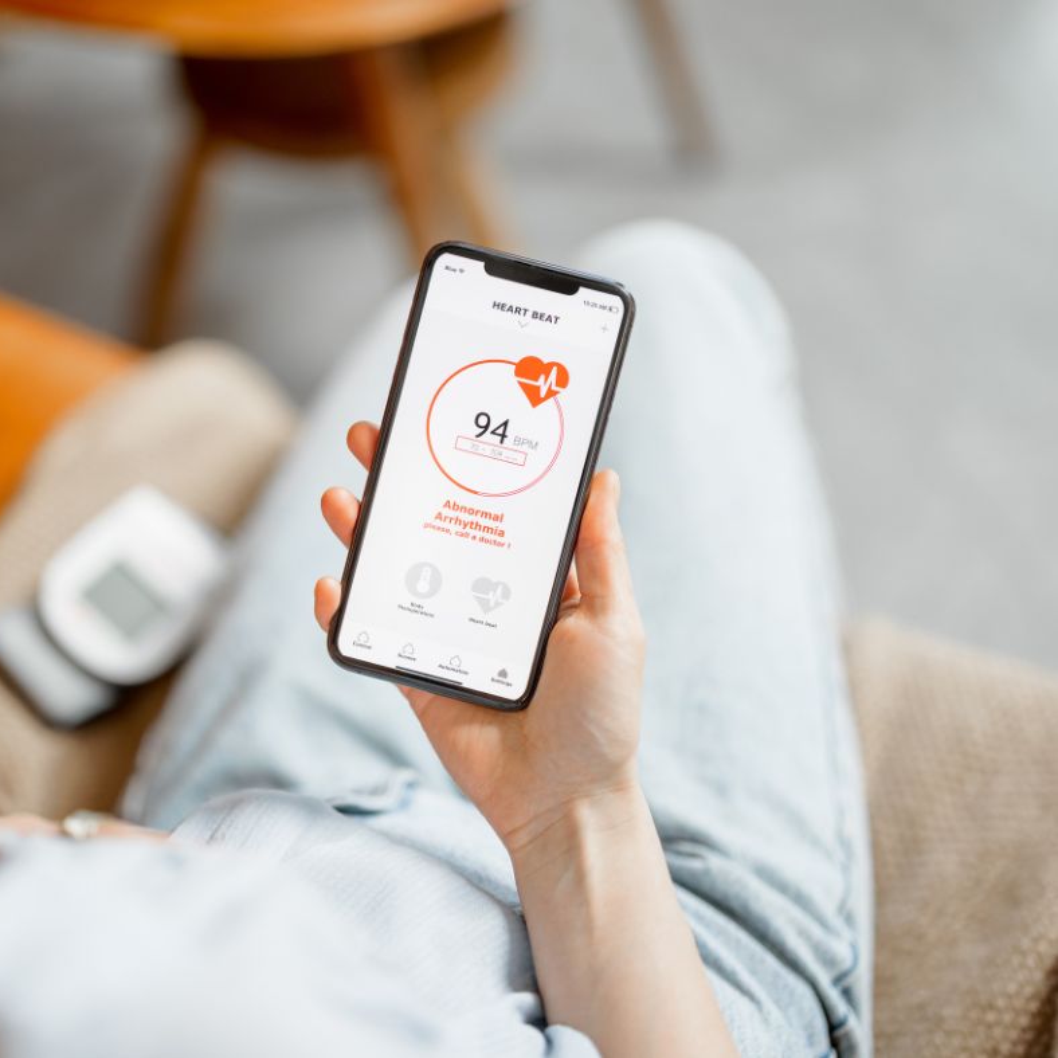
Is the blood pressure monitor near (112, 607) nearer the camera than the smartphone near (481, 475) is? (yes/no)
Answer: No
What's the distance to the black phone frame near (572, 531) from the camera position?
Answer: The camera is separated from the black phone frame near (572, 531) by 0.561 metres.
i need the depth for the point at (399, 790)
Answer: The point at (399, 790) is at a depth of 0.600 metres.
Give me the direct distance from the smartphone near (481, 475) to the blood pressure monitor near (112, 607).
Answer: In the real scene, the smartphone near (481, 475) and the blood pressure monitor near (112, 607) are separated by 0.206 metres, point to point.
